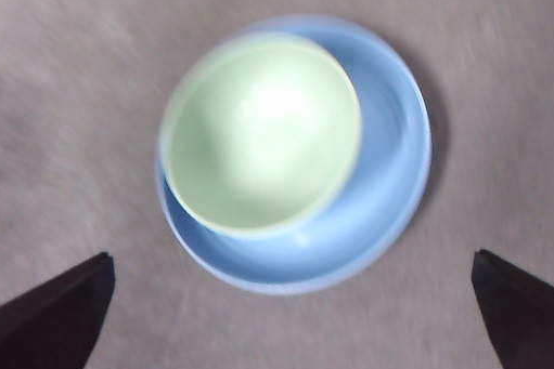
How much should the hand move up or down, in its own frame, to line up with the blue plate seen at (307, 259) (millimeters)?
120 millimeters down
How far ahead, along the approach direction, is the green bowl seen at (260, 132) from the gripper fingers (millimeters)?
approximately 241 millimeters
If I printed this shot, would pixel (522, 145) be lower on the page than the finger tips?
no
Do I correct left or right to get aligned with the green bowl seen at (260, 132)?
left
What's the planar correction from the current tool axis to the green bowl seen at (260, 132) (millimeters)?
24 millimeters left; 48 millimeters down
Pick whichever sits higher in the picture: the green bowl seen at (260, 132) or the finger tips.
the green bowl seen at (260, 132)
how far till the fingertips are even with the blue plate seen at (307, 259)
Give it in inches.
approximately 7 inches
